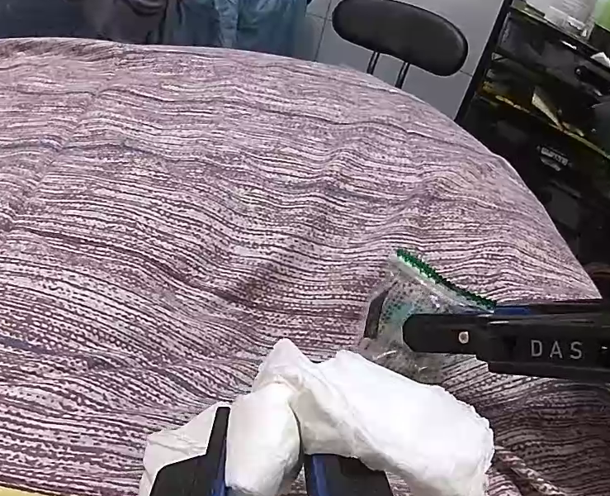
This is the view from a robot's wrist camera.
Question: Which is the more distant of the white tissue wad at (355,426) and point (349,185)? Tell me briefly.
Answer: I think point (349,185).

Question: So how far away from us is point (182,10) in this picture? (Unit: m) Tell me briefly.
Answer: The camera is 0.757 m from point (182,10).

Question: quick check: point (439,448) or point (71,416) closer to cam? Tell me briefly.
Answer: Point (439,448) is in front.

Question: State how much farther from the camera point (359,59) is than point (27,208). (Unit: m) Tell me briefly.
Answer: About 1.030 m.

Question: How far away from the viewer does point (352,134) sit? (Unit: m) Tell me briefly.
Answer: Roughly 0.362 m from the viewpoint.

